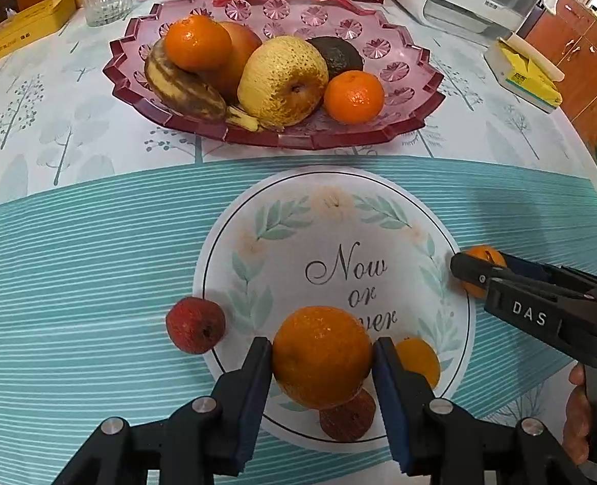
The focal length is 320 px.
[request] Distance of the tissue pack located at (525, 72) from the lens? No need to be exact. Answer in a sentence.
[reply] The camera is 359 millimeters from the tissue pack located at (525, 72).
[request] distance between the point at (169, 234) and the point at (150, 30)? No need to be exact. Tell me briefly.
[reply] Roughly 196 millimeters.
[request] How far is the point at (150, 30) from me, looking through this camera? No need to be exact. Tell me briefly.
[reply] Roughly 216 millimeters from the viewpoint.
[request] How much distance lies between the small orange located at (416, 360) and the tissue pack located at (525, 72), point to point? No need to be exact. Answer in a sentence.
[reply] The distance is about 506 millimeters.
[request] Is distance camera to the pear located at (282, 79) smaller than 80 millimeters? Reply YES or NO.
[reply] NO
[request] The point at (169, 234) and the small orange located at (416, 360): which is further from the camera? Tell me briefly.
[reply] the point at (169, 234)
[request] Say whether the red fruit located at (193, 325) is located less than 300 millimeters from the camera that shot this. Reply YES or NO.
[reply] YES
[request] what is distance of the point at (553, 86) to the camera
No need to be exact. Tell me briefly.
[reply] 369 millimeters.
